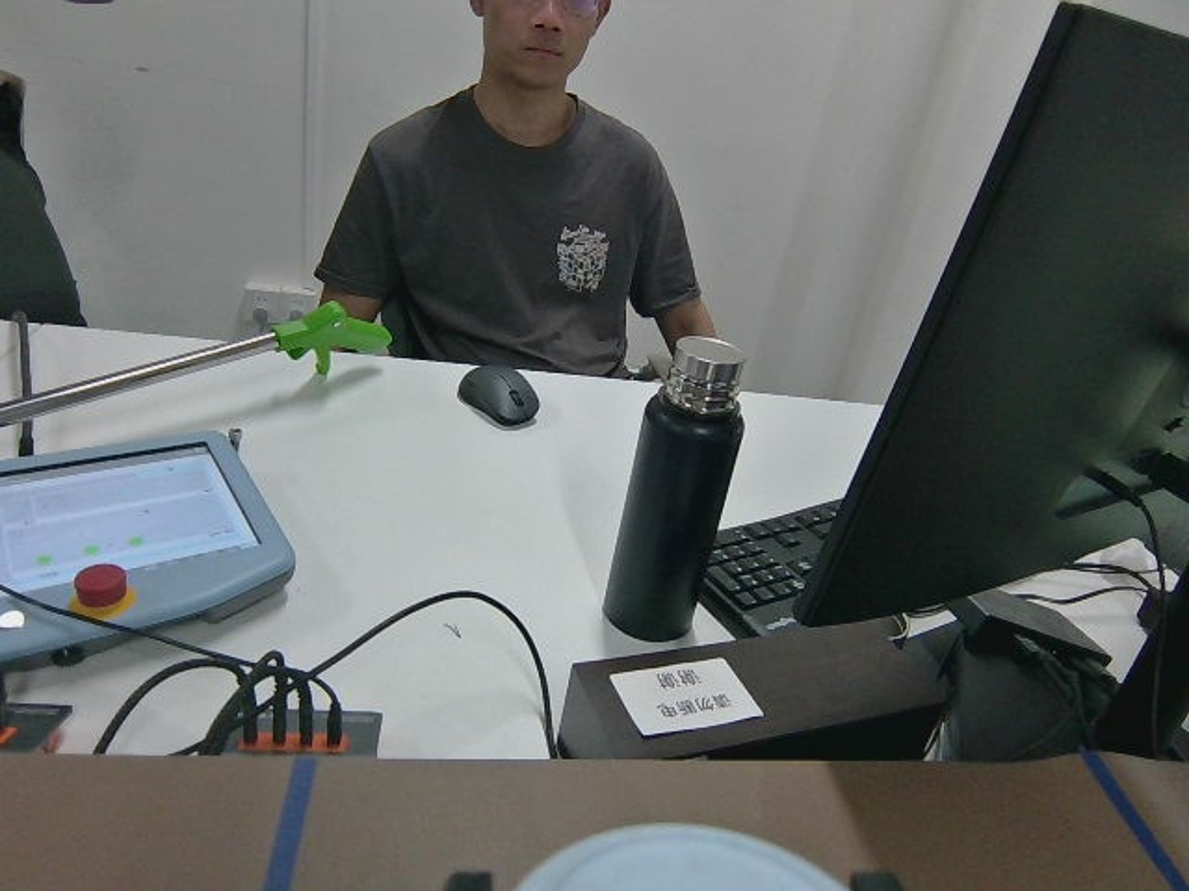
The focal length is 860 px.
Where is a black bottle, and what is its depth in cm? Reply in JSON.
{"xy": [692, 431], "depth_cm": 56.8}
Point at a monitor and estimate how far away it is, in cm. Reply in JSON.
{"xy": [1046, 370], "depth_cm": 43.3}
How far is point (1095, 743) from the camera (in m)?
0.600
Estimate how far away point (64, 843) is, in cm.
32.7
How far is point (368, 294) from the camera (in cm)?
125.7
